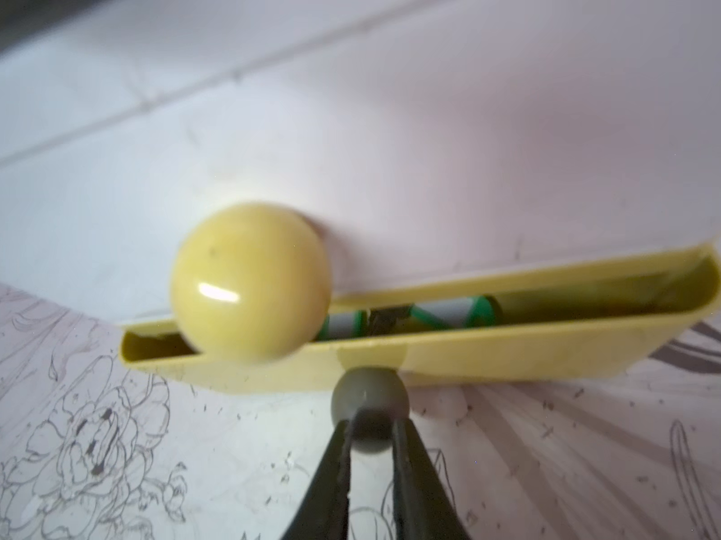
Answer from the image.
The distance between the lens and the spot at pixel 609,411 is 112 millimeters.
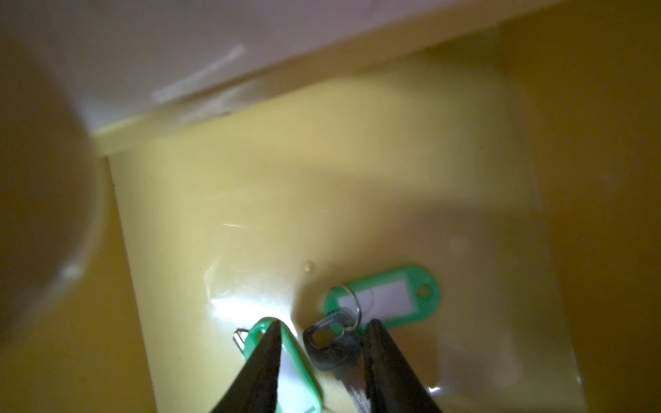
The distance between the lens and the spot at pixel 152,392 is 117 millimeters.
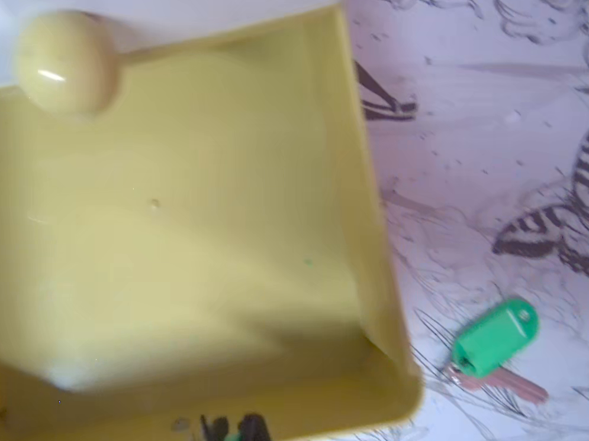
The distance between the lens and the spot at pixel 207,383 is 201 millimeters.
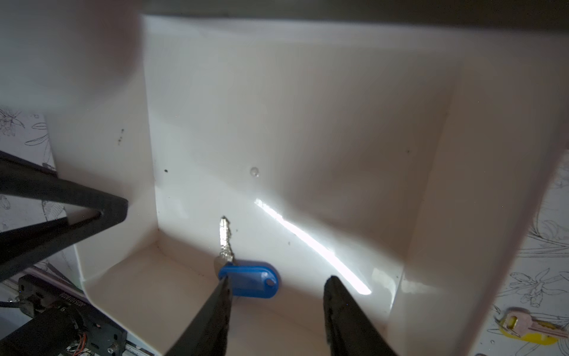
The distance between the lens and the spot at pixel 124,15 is 108 millimeters.
